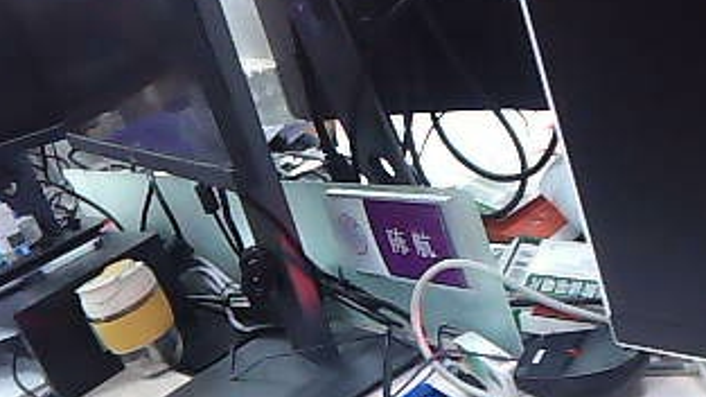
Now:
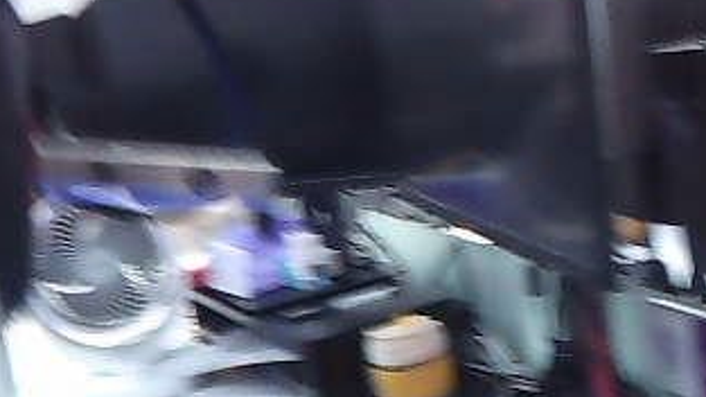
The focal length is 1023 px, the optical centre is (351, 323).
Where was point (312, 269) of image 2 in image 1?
[7, 240]
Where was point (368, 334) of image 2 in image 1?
[80, 291]
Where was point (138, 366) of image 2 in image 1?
out of view
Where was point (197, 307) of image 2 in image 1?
out of view
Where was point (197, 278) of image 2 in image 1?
out of view
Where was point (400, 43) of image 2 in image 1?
out of view
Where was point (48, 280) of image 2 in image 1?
out of view
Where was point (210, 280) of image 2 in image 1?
out of view
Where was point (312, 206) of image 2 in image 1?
out of view
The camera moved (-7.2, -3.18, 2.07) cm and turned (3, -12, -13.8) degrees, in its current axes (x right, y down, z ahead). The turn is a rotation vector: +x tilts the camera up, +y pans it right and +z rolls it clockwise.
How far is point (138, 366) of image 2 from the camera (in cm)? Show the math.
In image 1: out of view, so can't triangulate
Estimated depth ≈ 142.4 cm
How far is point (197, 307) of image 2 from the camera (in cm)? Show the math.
In image 1: out of view, so can't triangulate
Estimated depth ≈ 150.1 cm
